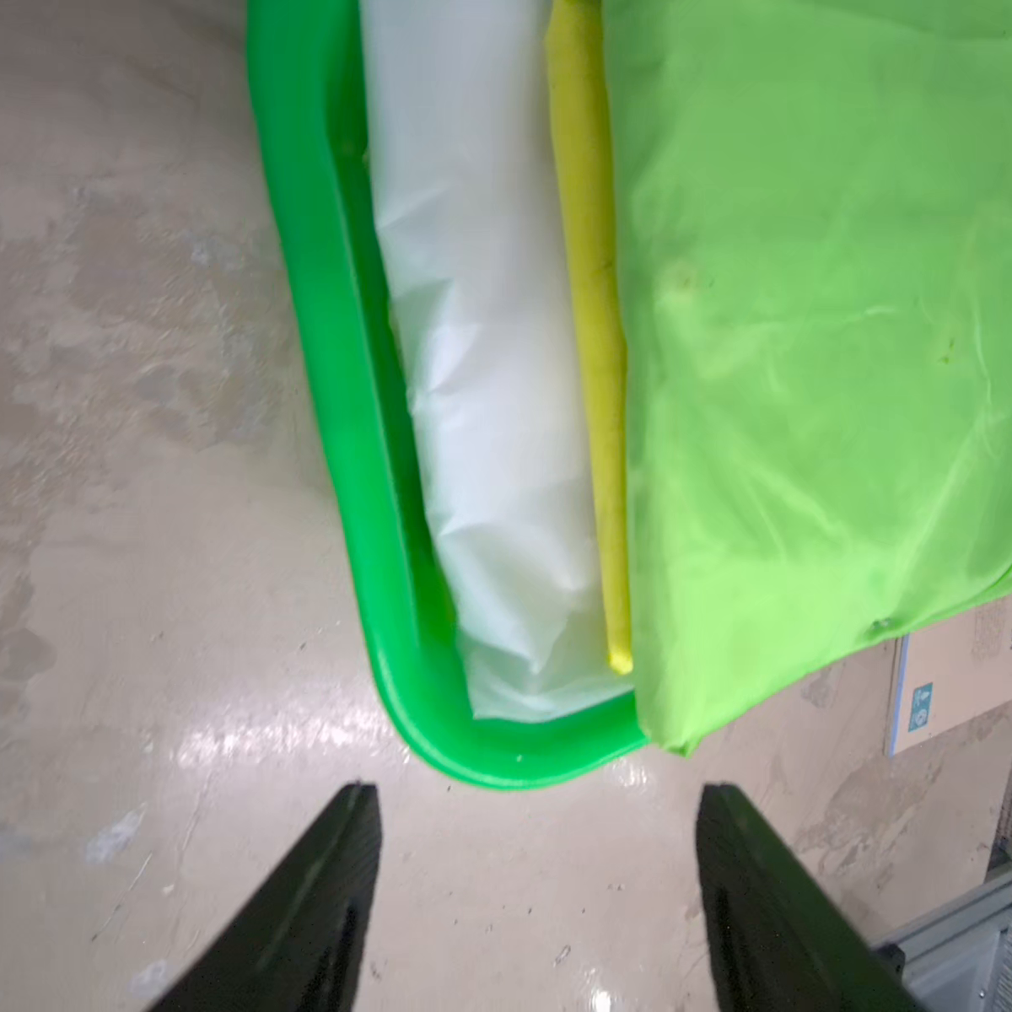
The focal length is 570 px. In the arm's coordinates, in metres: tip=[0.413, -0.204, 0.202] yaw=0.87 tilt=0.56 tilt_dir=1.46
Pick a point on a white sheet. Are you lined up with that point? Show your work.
White sheet: pixel (487, 351)
Going straight down, the gripper lands at: (417, 621)
Offset right in the picture ~ 0.029 m
Offset up in the picture ~ 0.078 m
Picture right, in the arm's axes = (cos(yaw), sin(yaw)) = (cos(0.87), sin(0.87)) = (0.645, 0.764)
Picture up, in the arm's axes = (-sin(yaw), cos(yaw)) = (-0.764, 0.645)
Move = offset right * picture right + offset up * picture up = 0.029 * (0.645, 0.764) + 0.078 * (-0.764, 0.645) = (-0.041, 0.072) m
New position = tip + move = (0.413, -0.204) + (-0.041, 0.072) = (0.372, -0.132) m
Distance to move = sqrt((-0.041)**2 + 0.072**2) = 0.083 m
Lined up (within 0.02 m)? 0.083 >= 0.02, so no
